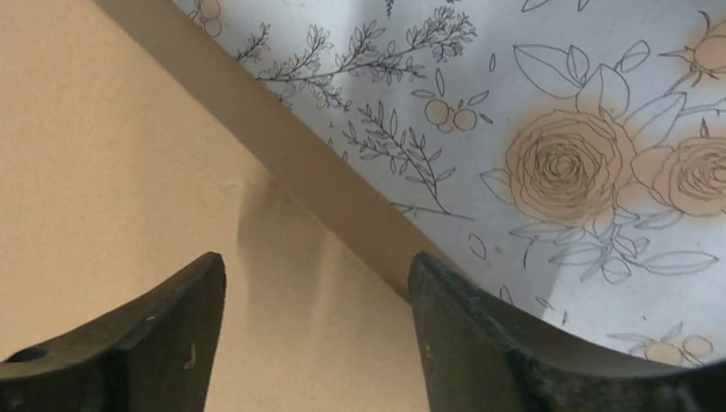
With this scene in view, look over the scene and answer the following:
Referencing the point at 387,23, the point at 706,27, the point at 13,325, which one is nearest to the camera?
the point at 706,27

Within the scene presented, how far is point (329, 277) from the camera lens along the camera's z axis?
0.151m

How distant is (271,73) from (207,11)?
0.039m

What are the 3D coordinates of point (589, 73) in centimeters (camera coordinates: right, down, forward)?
(7.3, -4.3, 16.8)

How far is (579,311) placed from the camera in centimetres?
19.4

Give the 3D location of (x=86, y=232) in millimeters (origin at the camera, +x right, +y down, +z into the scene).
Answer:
(-104, 10, 180)

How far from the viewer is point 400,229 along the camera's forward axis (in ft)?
0.628

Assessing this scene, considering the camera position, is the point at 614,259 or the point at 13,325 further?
the point at 13,325

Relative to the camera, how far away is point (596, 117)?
0.563 feet

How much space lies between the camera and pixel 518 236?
19.3 cm

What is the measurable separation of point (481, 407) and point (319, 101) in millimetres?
145

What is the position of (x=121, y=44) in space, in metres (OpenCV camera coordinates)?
(-0.077, -0.051, 0.152)

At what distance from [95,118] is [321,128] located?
0.085 meters

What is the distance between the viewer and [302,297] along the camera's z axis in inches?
6.17

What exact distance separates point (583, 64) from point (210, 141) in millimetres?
122

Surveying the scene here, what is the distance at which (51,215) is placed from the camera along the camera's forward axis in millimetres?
184

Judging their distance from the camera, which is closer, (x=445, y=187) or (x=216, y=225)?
(x=216, y=225)

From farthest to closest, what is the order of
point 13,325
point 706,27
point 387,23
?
point 13,325 > point 387,23 > point 706,27

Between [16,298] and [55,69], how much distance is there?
11.0 cm

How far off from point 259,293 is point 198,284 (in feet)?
0.169

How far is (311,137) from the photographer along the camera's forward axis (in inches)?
7.80

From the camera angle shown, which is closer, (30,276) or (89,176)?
(89,176)

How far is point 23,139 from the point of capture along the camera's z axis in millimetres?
177
